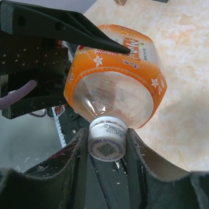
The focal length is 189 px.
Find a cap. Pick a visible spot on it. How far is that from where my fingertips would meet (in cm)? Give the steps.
Where the fingertips would meet: pixel (108, 131), depth ≈ 14.9 cm
Cap: pixel (106, 141), depth ≈ 12.8 cm
Ahead = object depth − fingertip depth = 12.8 − 14.9 = -2.1 cm
Right of the fingertips ≈ -0.1 cm
Down from the fingertips ≈ 0.4 cm
Distance = √(ahead² + right² + down²) = √((-2.1)² + (-0.1)² + 0.4²) = 2.1 cm
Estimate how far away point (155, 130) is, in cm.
36.2
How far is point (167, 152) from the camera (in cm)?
33.7
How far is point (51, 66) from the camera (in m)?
0.213
